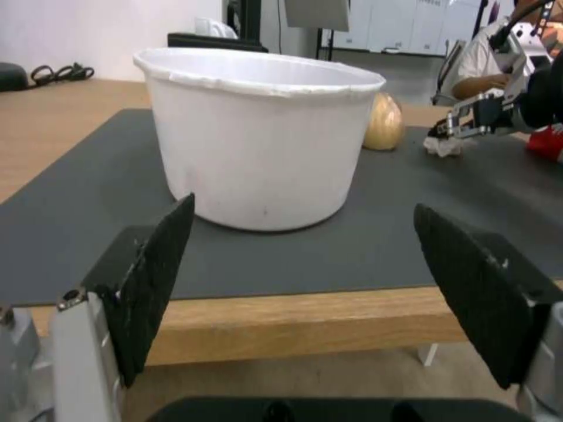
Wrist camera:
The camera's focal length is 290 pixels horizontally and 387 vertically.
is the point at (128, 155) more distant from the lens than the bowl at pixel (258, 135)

yes

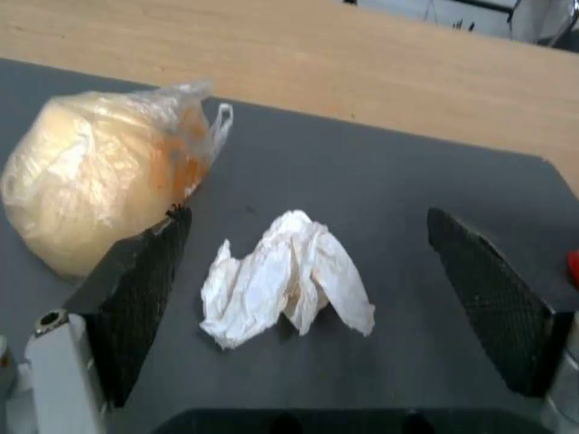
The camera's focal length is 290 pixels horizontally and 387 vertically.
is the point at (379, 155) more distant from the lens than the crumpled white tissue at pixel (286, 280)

yes

